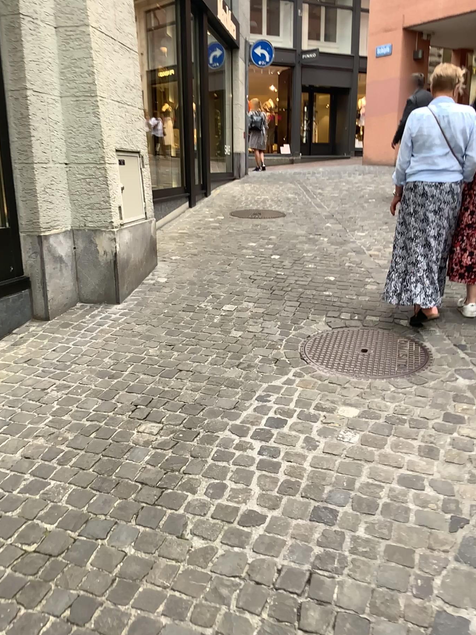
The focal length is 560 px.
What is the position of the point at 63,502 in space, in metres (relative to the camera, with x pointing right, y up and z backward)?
(-0.64, -0.67, -2.05)

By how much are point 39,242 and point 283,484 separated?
242 centimetres

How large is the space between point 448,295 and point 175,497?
2567mm

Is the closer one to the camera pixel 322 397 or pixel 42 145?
pixel 322 397

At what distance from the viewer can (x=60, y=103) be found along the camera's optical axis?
362 centimetres

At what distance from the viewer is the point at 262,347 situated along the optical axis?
3.27 meters

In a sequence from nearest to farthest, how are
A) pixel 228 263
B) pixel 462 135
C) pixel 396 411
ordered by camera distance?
pixel 396 411, pixel 462 135, pixel 228 263

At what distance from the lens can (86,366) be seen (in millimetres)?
3113

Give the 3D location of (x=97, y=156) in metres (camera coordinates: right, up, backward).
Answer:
(-0.99, 1.14, -3.93)

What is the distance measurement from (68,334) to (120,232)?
100 cm

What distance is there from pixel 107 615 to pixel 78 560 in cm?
26

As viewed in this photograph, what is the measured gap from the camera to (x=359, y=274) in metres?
4.63

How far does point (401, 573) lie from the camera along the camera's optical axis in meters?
1.71

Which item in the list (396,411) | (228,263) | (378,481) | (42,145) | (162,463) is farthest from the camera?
(228,263)

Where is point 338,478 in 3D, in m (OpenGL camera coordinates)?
(0.38, -0.61, -2.12)

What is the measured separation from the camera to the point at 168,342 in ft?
11.1

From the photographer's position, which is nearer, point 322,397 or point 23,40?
point 322,397

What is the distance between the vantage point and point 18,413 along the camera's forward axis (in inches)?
105

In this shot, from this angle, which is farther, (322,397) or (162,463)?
(322,397)

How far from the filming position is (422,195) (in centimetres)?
336

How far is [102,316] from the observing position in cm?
382

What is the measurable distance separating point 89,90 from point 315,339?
7.47 feet

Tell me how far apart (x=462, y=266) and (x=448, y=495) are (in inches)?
78.3
